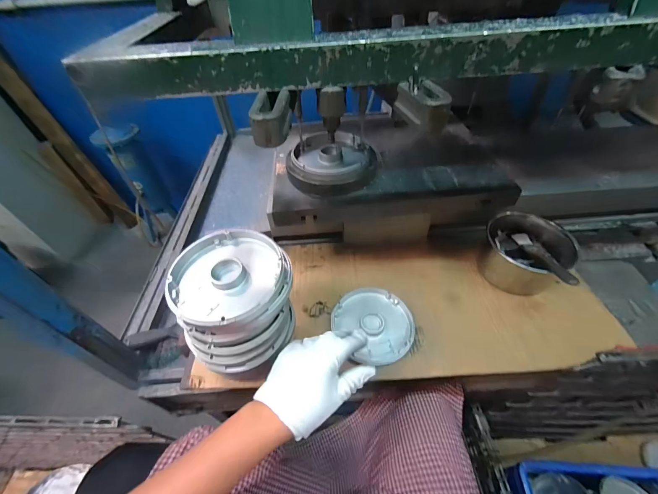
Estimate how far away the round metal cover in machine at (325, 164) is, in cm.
52.2
